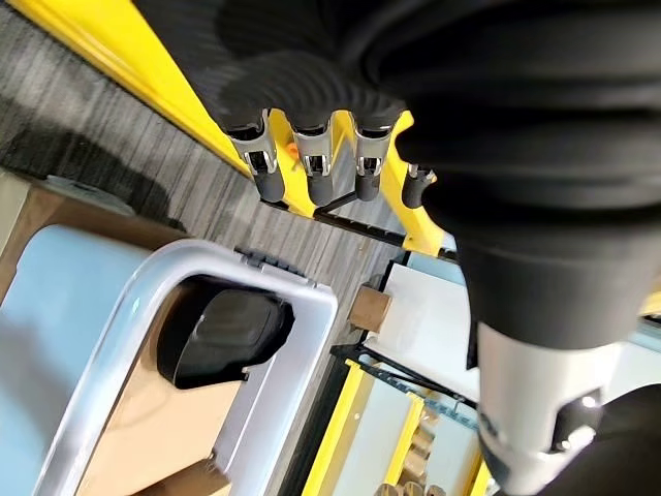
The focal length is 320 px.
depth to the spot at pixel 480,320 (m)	0.07
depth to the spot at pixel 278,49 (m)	0.07
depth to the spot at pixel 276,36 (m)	0.06
